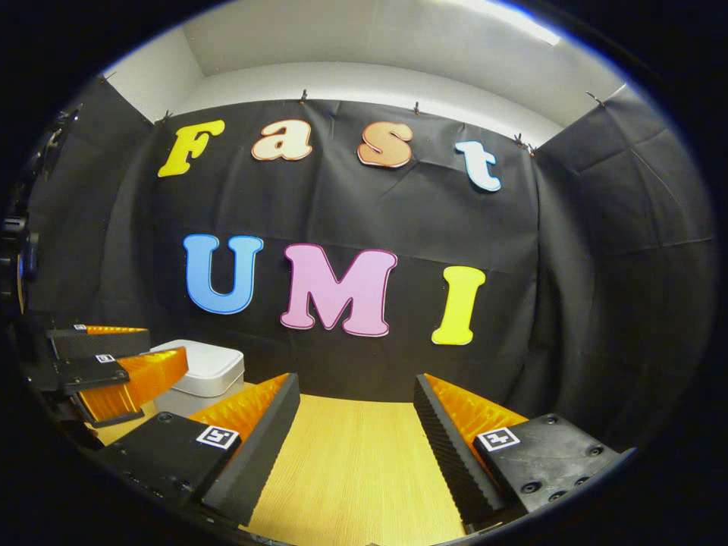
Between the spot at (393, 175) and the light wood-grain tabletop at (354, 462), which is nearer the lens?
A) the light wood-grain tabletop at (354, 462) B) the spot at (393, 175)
A) the light wood-grain tabletop at (354, 462)

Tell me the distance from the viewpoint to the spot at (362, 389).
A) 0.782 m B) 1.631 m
A) 0.782 m

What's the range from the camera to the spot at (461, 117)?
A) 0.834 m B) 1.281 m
A) 0.834 m

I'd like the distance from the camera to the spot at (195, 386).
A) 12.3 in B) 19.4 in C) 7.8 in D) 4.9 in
A) 12.3 in

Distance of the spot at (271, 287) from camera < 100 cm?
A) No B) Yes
B) Yes

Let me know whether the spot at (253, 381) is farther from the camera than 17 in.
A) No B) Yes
B) Yes

